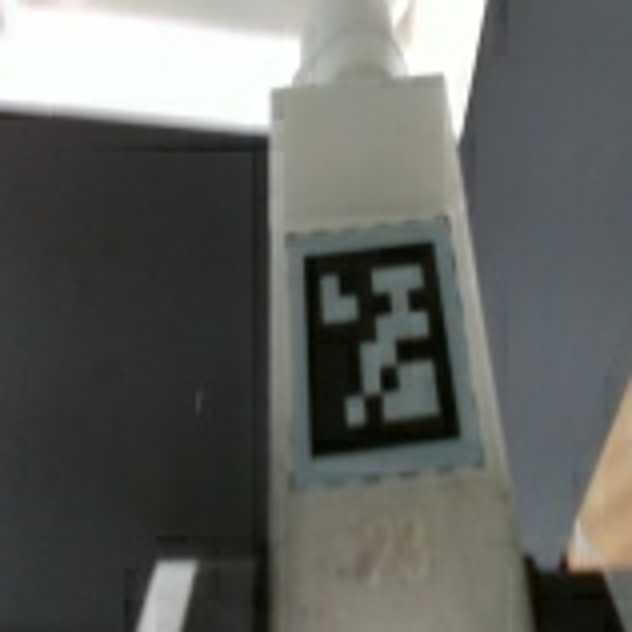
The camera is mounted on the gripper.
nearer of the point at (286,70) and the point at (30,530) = point at (286,70)
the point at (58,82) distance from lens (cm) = 25.2
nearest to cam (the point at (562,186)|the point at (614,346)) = point at (562,186)
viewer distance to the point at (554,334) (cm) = 36.7
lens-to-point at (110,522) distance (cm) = 42.0
